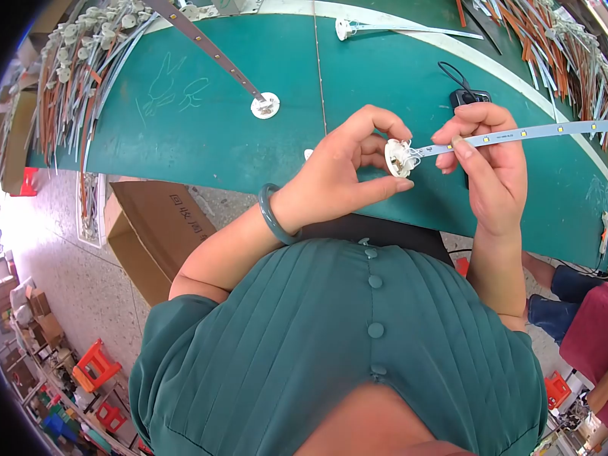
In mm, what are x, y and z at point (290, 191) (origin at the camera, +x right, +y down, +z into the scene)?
(-12, -33, 211)

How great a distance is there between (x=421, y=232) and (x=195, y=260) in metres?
0.326

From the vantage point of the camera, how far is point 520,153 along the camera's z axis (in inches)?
4.50

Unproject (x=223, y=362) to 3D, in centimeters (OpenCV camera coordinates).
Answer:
(-6.3, 9.9, 14.6)

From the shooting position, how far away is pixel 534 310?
56.8 centimetres

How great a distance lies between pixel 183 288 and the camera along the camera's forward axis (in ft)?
0.868

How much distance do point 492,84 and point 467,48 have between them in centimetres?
7.6

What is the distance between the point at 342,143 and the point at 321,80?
15.9cm

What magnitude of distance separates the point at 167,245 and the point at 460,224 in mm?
812

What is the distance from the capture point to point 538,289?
95.6 centimetres

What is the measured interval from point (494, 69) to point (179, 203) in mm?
1140

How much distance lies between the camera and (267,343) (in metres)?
0.157

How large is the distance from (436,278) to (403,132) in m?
0.134

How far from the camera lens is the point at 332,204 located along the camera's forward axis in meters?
0.195

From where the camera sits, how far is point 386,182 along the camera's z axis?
19.3cm

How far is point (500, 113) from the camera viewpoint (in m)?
0.109

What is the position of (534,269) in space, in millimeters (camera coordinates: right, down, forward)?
(1251, 233, 789)

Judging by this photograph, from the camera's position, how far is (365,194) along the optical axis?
0.194 m
